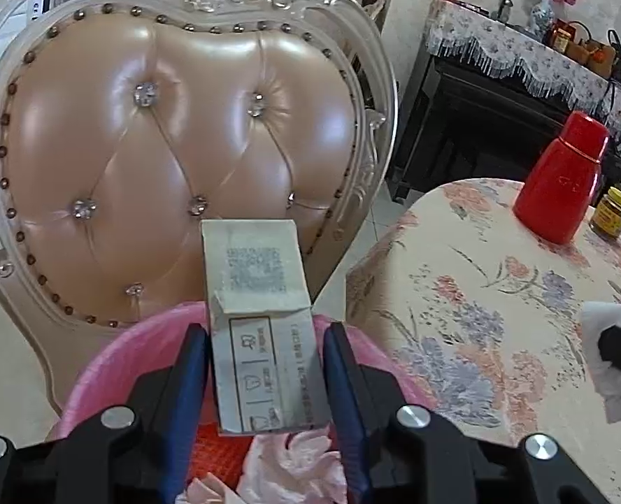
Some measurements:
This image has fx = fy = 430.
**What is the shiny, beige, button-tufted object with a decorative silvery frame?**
A padded chair

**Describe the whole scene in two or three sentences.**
A gripper with two dark jaws holds a small worn box over a pink container with crumpled material inside. Behind it is a shiny tufted chair, and to the right is a table with a flower-patterned cover and a red flask on it. A dark piece of furniture with a fringed cloth stands in the background.

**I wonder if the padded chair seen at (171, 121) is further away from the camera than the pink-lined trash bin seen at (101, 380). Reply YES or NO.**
YES.

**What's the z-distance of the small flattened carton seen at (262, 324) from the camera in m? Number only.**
0.122

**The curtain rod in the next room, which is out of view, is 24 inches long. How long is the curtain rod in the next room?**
The curtain rod is 24 inches long.

